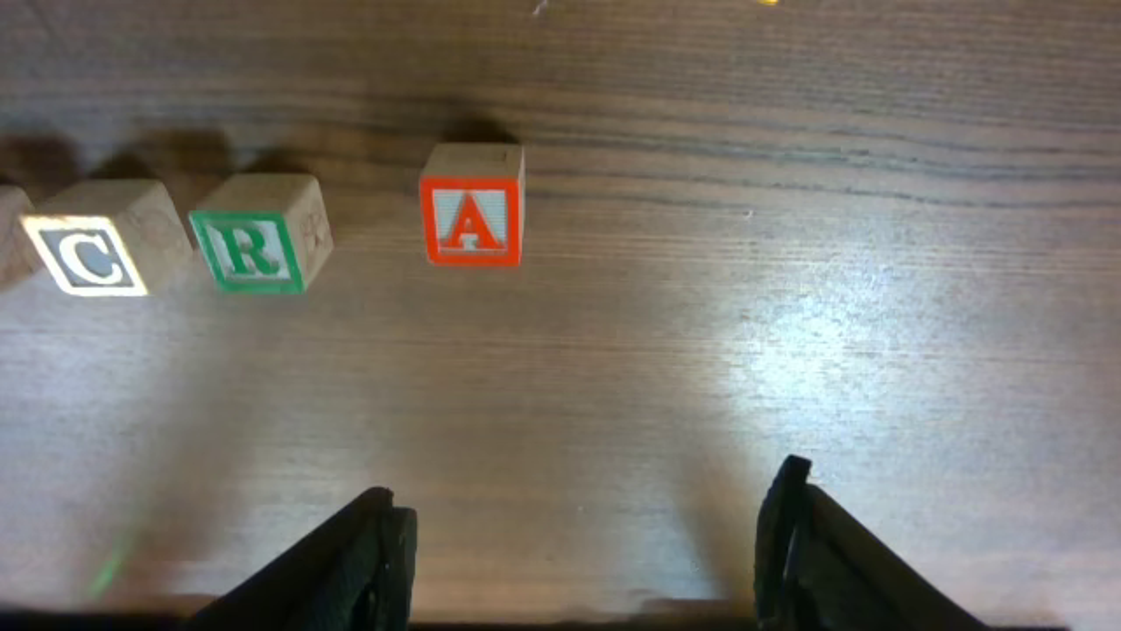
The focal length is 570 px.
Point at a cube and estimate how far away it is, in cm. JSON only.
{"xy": [267, 244], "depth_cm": 18.1}
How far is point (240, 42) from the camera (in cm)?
17.5
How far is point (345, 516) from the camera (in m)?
0.075
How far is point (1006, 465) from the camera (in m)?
0.289
